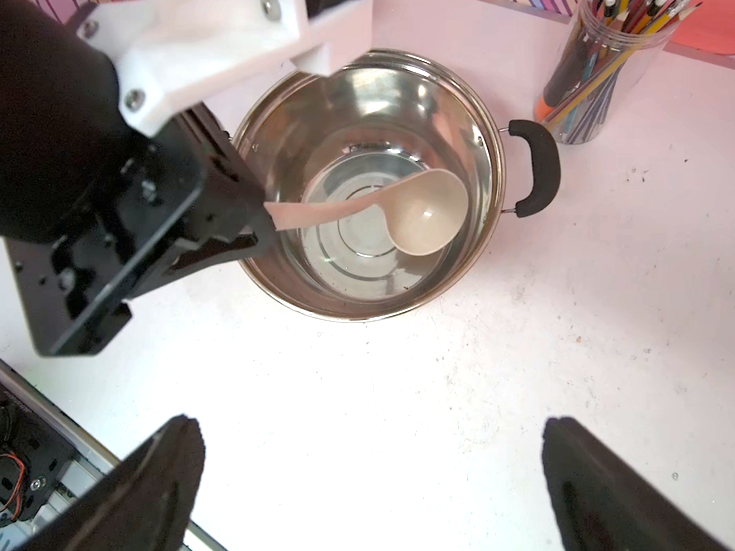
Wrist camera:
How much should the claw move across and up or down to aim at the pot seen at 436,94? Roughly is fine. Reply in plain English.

Correction is 6 centimetres to the right and 5 centimetres up.

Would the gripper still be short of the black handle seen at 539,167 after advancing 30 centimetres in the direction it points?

no

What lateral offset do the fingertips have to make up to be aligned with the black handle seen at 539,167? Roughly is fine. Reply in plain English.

Maybe 14 centimetres to the right.

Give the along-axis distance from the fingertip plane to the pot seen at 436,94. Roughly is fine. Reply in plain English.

33 centimetres along the approach axis.

